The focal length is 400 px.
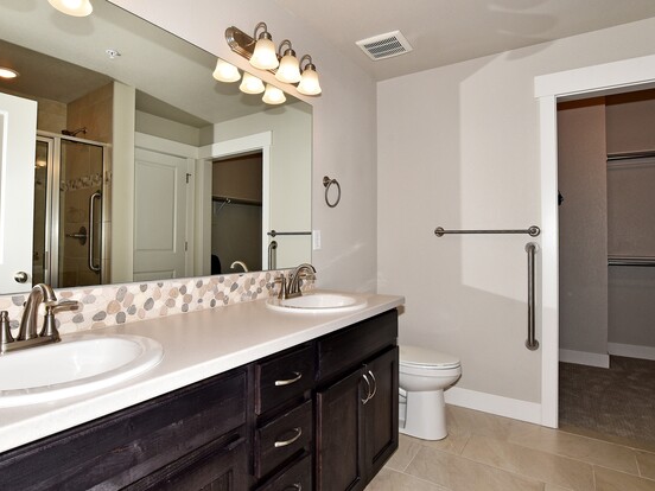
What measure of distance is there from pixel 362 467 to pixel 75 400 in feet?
4.31

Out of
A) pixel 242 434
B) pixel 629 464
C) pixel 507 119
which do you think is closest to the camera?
pixel 242 434

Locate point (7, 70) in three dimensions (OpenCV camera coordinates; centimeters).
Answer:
(-90, -49, 108)

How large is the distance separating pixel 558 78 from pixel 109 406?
282 cm

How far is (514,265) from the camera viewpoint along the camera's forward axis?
2.61 m

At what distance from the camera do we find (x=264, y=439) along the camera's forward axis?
3.69 ft

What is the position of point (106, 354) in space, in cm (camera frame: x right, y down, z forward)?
(-61, 30, 107)

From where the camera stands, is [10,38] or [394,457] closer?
[10,38]

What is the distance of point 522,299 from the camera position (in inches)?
101

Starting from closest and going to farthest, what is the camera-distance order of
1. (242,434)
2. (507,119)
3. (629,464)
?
1. (242,434)
2. (629,464)
3. (507,119)

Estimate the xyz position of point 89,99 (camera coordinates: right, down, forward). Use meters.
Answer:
(-0.78, -0.48, 1.27)

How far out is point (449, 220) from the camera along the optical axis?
2.83m

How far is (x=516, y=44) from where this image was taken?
8.32ft

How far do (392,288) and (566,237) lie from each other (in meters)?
1.91

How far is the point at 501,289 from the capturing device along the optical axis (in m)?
2.65

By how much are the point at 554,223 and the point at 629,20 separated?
1165 mm

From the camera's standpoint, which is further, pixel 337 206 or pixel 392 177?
pixel 392 177

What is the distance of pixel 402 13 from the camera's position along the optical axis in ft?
7.08

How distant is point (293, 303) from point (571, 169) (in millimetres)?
3194

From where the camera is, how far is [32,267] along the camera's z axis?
113 cm

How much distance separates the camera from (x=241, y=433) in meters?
1.05

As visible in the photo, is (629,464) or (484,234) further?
(484,234)

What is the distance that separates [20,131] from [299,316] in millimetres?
1074
